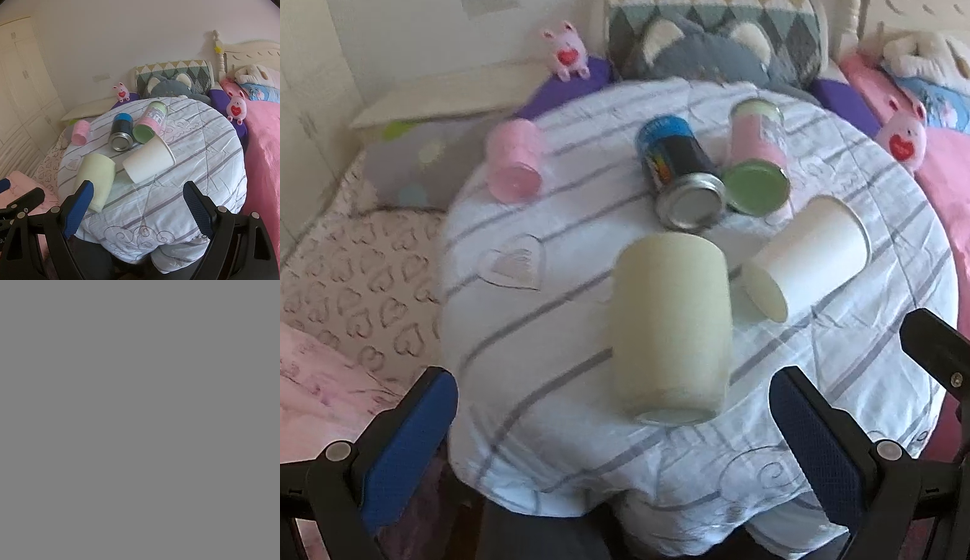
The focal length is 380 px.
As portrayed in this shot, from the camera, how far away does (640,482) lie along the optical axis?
0.231 meters

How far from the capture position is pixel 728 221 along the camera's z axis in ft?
1.165

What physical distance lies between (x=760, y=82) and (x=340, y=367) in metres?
1.217

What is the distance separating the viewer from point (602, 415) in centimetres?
24.4

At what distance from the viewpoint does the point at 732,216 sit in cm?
35.9

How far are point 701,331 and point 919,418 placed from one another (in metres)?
0.202

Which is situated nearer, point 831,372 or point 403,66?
point 831,372

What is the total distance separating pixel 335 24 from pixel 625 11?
5.229 feet

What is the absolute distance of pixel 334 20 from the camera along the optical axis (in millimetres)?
1180

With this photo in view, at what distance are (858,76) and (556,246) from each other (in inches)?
46.63

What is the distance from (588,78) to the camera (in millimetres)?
949

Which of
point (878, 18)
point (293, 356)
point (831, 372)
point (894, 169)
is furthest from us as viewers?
point (878, 18)

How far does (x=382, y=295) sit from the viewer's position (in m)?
0.880

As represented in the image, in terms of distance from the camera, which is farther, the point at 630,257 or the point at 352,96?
the point at 352,96

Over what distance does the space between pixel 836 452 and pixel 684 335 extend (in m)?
0.140

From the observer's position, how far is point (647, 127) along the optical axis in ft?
1.216

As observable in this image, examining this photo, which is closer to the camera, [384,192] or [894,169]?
[894,169]

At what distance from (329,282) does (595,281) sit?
1075 millimetres

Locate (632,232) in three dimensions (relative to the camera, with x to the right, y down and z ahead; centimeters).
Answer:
(0.7, -4.3, 34.7)

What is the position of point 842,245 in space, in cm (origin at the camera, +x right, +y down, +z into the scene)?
(16.0, -2.4, 24.8)

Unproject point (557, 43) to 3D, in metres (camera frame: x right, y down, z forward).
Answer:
(-0.183, -0.648, 0.889)

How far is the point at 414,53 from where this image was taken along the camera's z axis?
4.429 ft

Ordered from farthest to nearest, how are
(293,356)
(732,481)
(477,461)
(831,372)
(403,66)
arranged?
(403,66) > (293,356) > (477,461) > (831,372) > (732,481)
